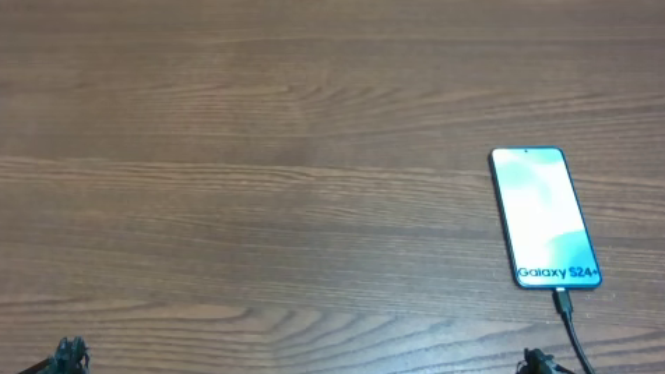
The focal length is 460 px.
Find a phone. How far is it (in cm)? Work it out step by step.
Pixel: (546, 233)
Endpoints: (505, 226), (580, 210)
Size in pixels = √((580 − 505)² + (226 − 210)²) = 77 px
True size ≈ 7.6 cm
Distance = focal length × true size ÷ size in pixels = 460 × 7.6 ÷ 77 = 45.4 cm
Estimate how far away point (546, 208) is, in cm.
44.5
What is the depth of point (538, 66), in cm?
55.6
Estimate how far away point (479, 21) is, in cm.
60.4
